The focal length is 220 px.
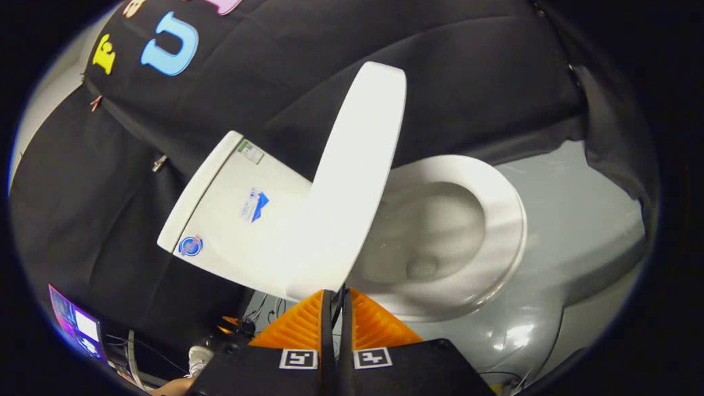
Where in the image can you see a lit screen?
(75, 328)

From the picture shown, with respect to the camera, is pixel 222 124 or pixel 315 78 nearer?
pixel 315 78

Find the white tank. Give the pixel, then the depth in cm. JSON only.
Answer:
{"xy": [235, 219], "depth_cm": 41.0}

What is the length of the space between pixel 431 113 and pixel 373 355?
0.666 m

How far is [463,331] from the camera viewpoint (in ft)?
1.295

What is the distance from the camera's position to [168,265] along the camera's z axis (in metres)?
0.794

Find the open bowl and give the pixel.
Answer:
(426,239)

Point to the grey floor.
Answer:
(575, 219)

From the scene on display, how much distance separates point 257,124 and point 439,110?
626 millimetres

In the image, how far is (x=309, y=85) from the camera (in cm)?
57.0

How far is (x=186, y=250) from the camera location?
1.069 ft

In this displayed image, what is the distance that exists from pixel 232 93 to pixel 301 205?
541 millimetres

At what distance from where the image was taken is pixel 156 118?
0.749 metres

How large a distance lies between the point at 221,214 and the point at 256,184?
113 mm

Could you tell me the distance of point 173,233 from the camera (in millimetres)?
315

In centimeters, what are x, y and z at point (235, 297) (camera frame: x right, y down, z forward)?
(-66.2, 65.9, 104.2)

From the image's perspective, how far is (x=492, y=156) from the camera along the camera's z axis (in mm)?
629

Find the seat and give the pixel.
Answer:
(500, 219)

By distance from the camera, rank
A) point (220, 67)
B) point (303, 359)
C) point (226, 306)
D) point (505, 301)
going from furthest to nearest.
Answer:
point (226, 306) → point (220, 67) → point (505, 301) → point (303, 359)

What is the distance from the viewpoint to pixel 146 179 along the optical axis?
79.5 cm

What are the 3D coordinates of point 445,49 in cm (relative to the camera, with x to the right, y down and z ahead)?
(24.3, -42.3, 39.7)

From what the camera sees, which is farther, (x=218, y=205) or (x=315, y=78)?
(x=315, y=78)

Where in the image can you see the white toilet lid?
(351, 178)
